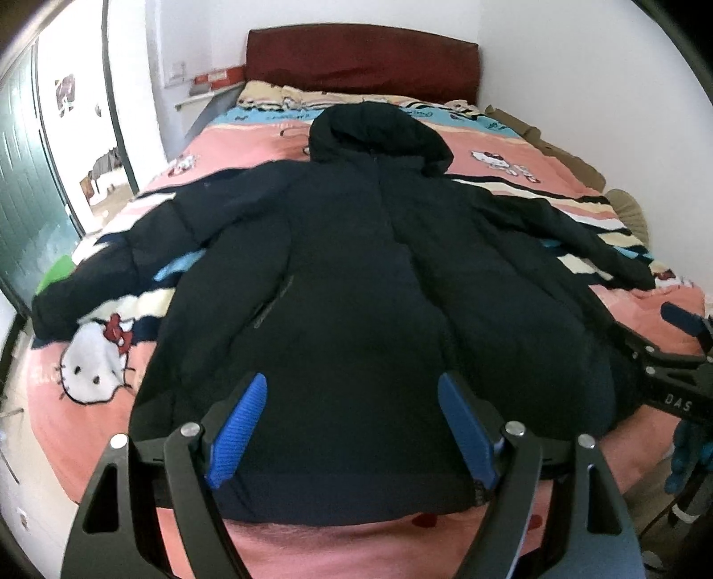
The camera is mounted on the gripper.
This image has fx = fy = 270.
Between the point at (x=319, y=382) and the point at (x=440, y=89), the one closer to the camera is the point at (x=319, y=382).
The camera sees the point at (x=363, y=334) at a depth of 7.7 inches.
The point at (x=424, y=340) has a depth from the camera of 7.7 inches.
